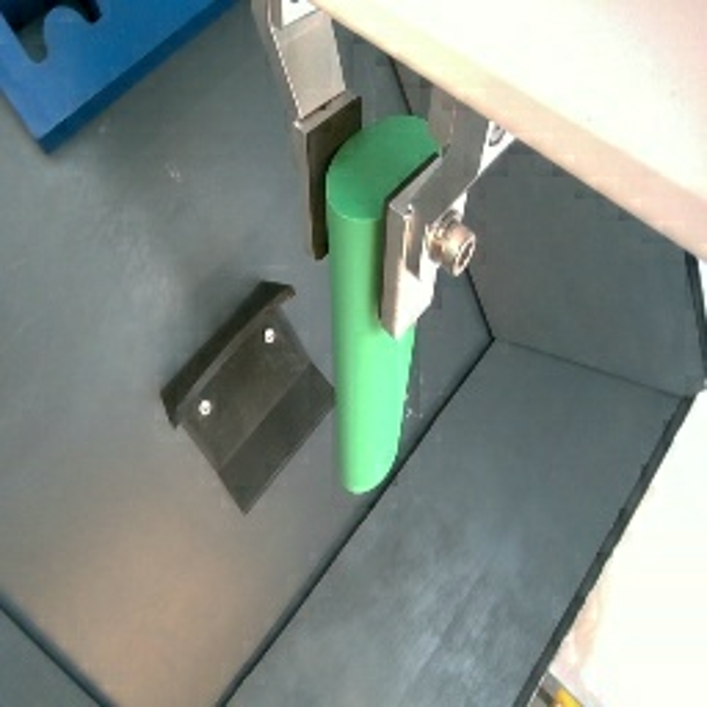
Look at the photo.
What's the 3D distance the spot at pixel x=56, y=448 to the spot at pixel x=175, y=611? Round it. Answer in a sentence.
The estimated distance from the spot at pixel x=175, y=611 to the spot at pixel x=56, y=448 is 0.16 m.
What distance is there between the spot at pixel x=470, y=343 and the spot at pixel x=20, y=216? Round it. Answer in a sentence.
The spot at pixel x=470, y=343 and the spot at pixel x=20, y=216 are 0.46 m apart.
distance from camera to the spot at pixel x=470, y=343? Round it. Answer in a sentence.
The camera is separated from the spot at pixel x=470, y=343 by 0.54 m.
Less than 0.91 m between the lens and the spot at pixel x=655, y=666? Yes or no?
Yes
What is the true 3D distance from the spot at pixel x=606, y=238 to the spot at pixel x=600, y=550? Round it. Answer in a sentence.
Between the spot at pixel x=606, y=238 and the spot at pixel x=600, y=550, the distance is 0.26 m.
